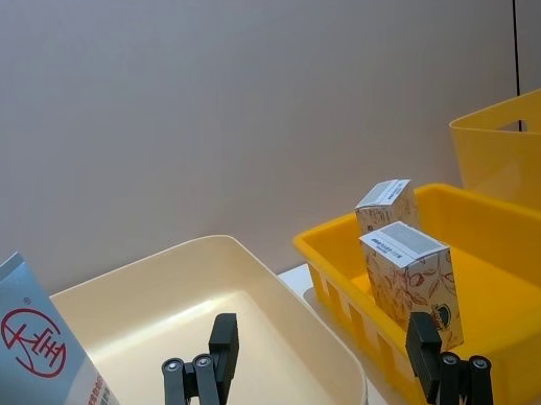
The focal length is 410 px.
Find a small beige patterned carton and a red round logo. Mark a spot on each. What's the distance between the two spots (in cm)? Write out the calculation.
Small beige patterned carton: at (390, 203), depth ~ 34.6 cm
Red round logo: at (30, 333), depth ~ 20.0 cm
Offset in the image plane ~ 22.0 cm
Depth offset = 34.6 - 20.0 = 14.6 cm
Distance = sqrt(offset in the image plane**2 + depth offset**2) = sqrt(22.0**2 + 14.6**2) = 26.4 cm
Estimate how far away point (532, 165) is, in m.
0.391
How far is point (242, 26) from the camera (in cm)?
41.5
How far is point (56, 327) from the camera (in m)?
0.220
